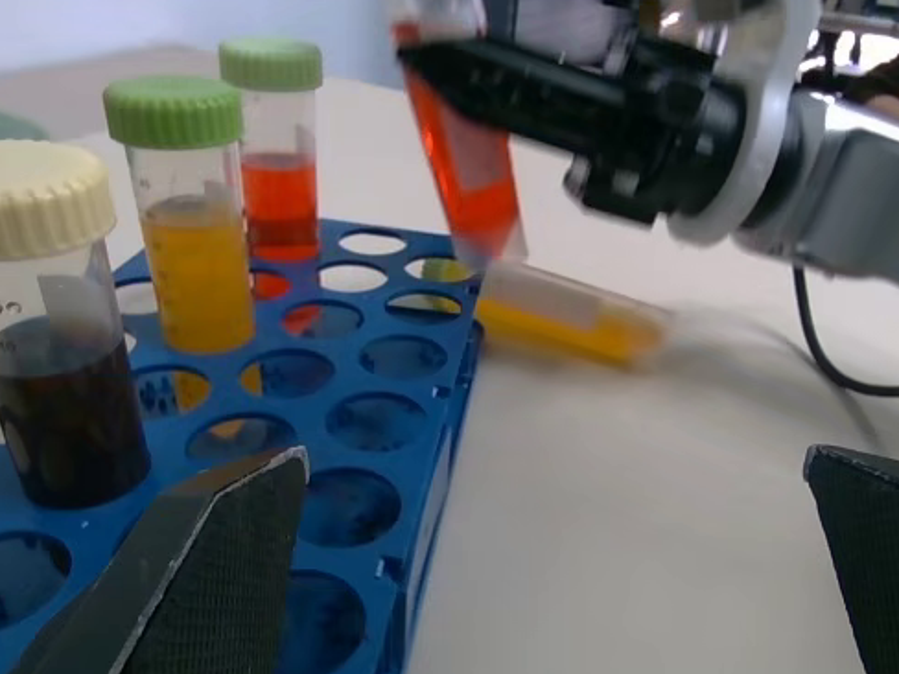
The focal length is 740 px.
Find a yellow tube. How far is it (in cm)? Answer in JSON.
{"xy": [568, 317], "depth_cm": 32.4}
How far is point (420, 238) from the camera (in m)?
0.314
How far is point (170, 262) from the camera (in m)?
0.213
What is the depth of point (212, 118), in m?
0.193
